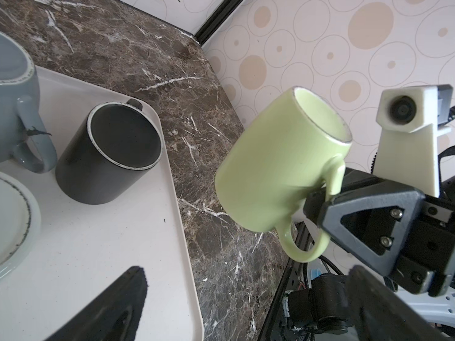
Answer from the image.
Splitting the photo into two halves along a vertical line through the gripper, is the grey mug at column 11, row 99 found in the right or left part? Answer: left
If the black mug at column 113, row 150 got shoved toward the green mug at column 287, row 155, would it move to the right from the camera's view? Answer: yes
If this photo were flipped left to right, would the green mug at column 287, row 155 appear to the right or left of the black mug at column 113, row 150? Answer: left
